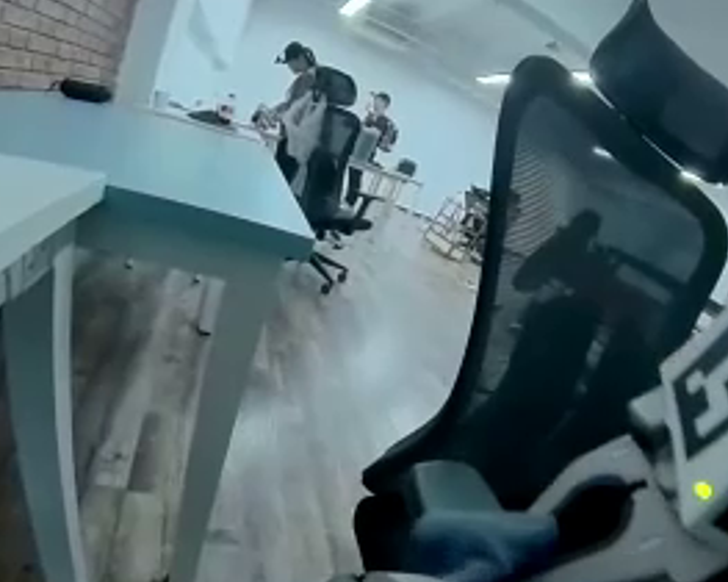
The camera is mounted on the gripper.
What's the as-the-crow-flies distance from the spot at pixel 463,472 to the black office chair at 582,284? 313 mm
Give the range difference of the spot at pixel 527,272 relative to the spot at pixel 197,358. -931 mm
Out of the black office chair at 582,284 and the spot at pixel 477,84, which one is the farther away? The spot at pixel 477,84
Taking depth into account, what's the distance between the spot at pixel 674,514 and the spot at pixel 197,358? 1469 mm
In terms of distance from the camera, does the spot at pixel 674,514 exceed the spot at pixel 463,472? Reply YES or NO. NO
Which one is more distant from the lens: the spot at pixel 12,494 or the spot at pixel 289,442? The spot at pixel 289,442
